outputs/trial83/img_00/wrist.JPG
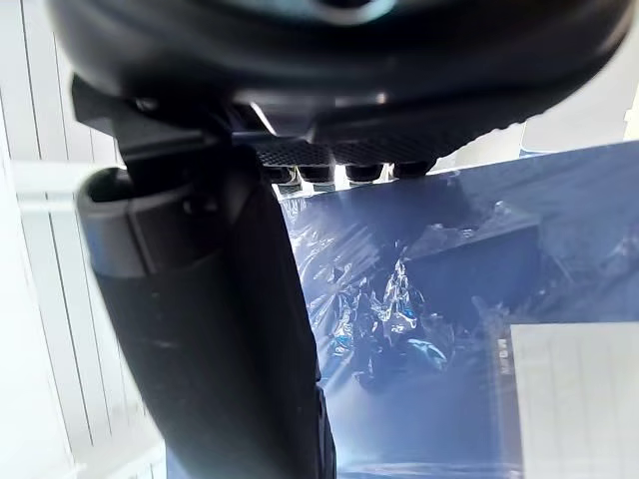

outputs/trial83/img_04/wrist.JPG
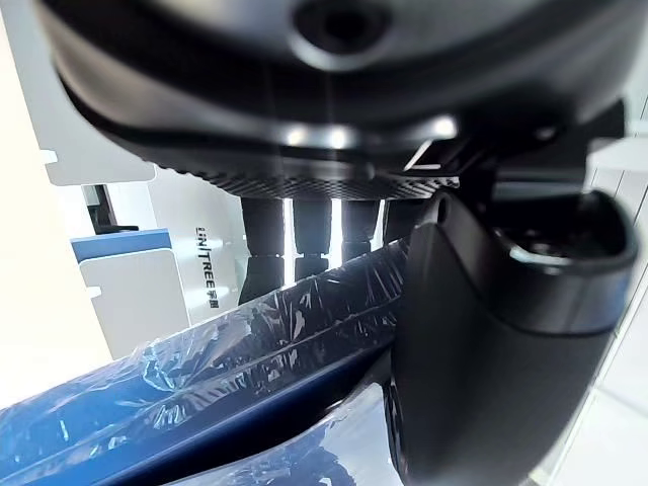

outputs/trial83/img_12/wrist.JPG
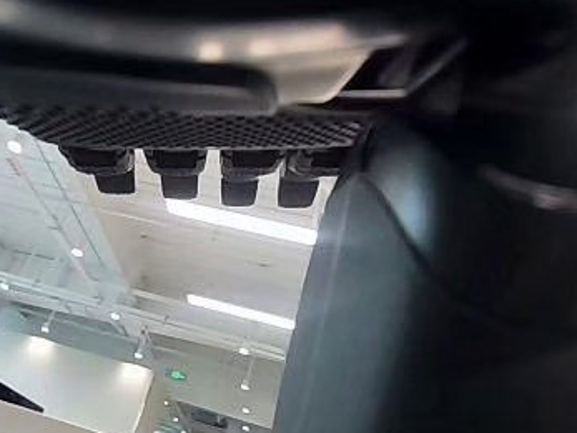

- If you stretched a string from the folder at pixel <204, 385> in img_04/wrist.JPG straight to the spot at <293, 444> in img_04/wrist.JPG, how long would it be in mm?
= 30
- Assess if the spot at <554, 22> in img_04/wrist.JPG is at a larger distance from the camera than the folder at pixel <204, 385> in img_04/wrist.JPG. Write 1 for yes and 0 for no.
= 0
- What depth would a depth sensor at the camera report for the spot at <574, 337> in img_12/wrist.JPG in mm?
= 46
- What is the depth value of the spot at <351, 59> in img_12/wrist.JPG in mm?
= 53
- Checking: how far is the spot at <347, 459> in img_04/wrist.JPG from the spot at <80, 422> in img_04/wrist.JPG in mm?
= 71
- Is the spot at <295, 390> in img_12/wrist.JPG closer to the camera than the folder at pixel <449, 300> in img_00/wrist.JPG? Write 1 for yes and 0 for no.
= 1
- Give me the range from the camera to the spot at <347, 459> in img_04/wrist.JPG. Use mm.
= 91
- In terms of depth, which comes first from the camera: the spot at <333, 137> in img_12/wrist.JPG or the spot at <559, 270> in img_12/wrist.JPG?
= spot at <559, 270> in img_12/wrist.JPG
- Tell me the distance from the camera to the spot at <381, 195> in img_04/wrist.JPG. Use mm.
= 80
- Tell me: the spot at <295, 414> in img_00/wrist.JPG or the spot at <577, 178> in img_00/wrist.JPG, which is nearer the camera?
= spot at <295, 414> in img_00/wrist.JPG
